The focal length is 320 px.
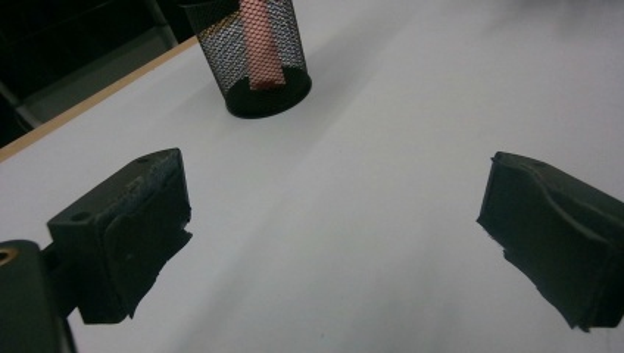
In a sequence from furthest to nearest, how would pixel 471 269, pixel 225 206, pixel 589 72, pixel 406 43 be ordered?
pixel 406 43
pixel 589 72
pixel 225 206
pixel 471 269

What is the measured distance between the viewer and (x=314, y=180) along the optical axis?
20.8 cm

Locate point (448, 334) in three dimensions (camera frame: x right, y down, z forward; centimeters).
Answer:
(5.4, 6.3, 12.6)

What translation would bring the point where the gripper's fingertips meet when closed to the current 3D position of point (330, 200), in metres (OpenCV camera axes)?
(0.001, 0.013, 0.081)

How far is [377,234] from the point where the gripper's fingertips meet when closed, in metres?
0.068

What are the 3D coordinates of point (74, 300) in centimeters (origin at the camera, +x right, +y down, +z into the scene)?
(-4.8, 2.5, 6.3)

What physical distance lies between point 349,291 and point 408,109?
0.500 feet

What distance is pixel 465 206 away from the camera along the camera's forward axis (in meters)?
0.169

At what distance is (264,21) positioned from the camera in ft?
0.758

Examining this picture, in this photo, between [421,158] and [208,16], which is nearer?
[421,158]

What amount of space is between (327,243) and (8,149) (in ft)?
1.442

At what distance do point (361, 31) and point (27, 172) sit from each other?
1.216ft

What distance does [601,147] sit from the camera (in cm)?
17.9

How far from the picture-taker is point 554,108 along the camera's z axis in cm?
21.1

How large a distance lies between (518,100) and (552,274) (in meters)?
0.199

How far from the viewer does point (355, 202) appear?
188mm

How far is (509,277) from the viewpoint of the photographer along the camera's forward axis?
13.8 centimetres

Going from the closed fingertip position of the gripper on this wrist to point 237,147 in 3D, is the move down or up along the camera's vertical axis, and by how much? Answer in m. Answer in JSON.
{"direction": "up", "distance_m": 0.025}

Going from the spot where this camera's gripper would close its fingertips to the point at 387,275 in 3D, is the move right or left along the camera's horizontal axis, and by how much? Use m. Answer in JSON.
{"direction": "right", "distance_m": 0.026}

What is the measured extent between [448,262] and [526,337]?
4.0 centimetres

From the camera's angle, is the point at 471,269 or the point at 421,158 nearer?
the point at 471,269

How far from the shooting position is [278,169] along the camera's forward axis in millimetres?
224

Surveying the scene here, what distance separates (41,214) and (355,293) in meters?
0.249

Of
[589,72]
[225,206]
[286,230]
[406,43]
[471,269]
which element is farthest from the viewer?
[406,43]

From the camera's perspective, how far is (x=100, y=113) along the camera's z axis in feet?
1.178

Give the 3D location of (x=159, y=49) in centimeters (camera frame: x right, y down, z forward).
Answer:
(-84.0, -70.3, 175.0)

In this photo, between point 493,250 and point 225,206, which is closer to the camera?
point 493,250
